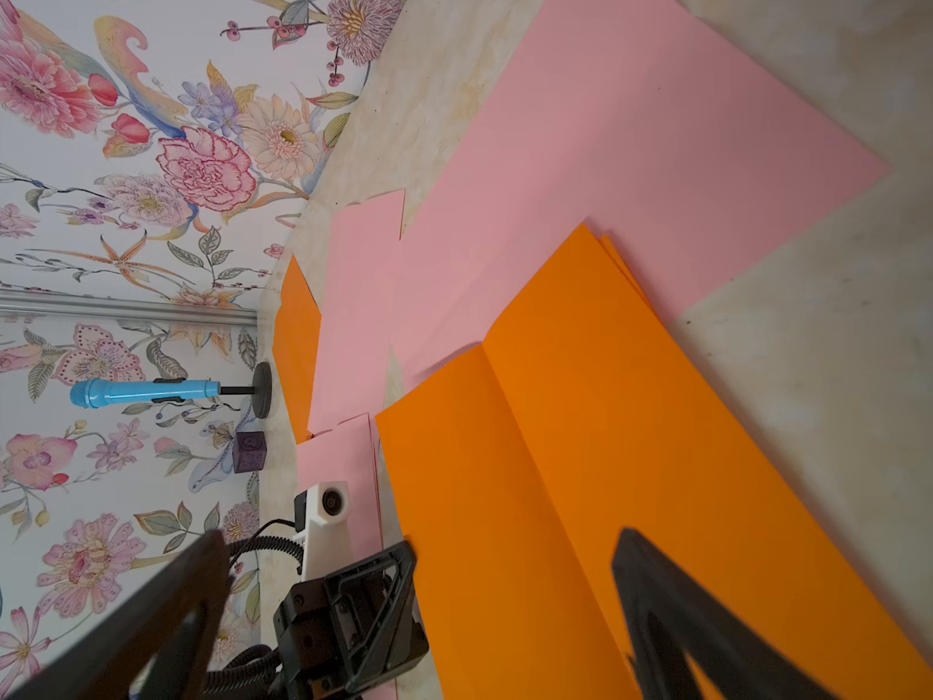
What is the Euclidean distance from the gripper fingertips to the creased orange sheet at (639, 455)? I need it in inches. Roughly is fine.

5 inches.

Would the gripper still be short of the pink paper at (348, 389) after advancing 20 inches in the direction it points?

No.

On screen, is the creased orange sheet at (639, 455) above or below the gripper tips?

Above.

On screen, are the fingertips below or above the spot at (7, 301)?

Below.

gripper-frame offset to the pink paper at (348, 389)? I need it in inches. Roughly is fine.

4 inches left, 7 inches down, 13 inches forward.

